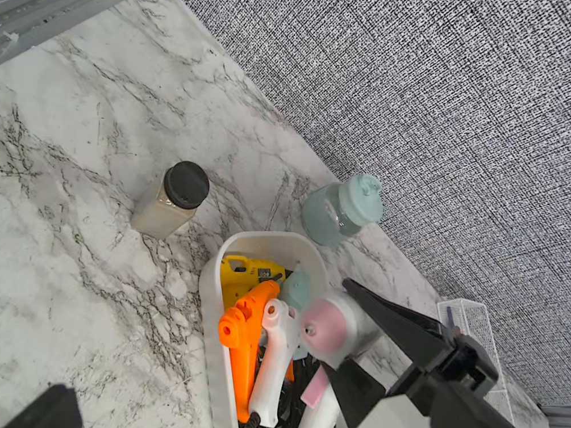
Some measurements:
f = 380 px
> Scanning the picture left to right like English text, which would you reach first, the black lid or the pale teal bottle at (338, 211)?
the black lid
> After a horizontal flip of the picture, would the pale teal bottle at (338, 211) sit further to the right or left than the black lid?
left
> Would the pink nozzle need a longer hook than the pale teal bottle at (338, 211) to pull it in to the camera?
no
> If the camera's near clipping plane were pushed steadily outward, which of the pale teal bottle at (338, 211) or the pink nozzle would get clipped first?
the pink nozzle
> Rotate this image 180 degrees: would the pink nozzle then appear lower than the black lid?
no
